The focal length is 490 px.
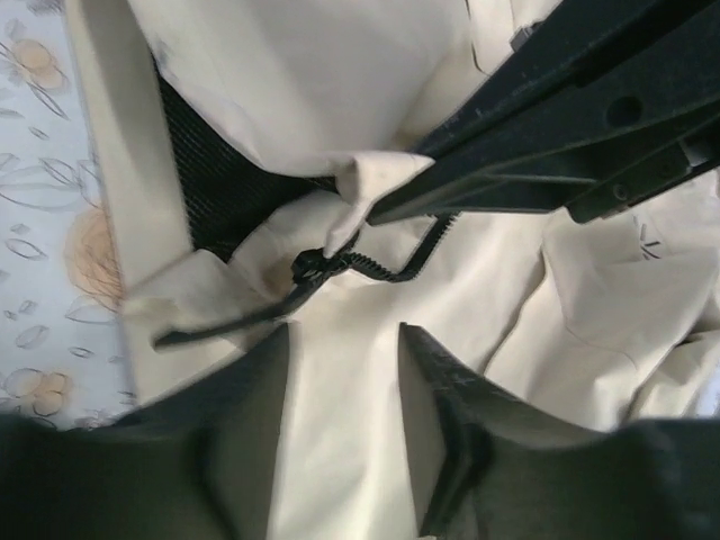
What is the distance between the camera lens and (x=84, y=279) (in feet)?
0.526

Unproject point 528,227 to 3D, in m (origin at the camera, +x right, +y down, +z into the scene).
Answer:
(0.113, -0.028, 0.326)

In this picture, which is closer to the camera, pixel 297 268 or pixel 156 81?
pixel 297 268

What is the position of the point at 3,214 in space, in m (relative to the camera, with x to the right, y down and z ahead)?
(-0.112, -0.017, 0.148)

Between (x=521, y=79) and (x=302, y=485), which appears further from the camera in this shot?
(x=302, y=485)

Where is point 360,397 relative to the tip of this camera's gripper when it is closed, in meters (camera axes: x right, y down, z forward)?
(0.005, 0.034, 0.058)

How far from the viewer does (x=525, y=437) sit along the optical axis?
0.209 ft

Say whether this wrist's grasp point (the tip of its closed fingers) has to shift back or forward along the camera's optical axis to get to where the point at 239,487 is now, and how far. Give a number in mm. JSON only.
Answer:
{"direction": "back", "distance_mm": 70}

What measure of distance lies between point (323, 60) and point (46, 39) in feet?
0.324

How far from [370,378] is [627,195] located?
4.82 inches

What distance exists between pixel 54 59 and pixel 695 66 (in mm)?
191

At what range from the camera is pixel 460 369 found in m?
0.103

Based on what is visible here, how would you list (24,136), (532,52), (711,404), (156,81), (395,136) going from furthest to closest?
(711,404), (395,136), (156,81), (24,136), (532,52)

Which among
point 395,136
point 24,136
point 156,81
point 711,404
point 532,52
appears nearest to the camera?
point 532,52

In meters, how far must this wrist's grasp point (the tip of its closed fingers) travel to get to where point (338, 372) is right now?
0.059

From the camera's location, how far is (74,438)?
1.51 inches

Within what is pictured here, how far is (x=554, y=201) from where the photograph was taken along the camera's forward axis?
0.594ft

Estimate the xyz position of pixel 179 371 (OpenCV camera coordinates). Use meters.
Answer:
(-0.065, 0.037, 0.172)

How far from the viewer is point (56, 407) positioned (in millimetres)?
151

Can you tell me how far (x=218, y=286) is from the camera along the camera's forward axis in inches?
7.09

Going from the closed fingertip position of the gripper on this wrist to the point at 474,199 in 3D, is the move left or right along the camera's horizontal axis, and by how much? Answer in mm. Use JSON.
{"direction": "right", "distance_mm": 45}

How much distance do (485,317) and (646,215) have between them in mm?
258

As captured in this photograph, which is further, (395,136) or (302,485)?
(395,136)

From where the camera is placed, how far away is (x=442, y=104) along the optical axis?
282 millimetres

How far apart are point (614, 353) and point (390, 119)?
20.7 centimetres

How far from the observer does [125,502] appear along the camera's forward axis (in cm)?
4.7

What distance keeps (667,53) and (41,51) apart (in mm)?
188
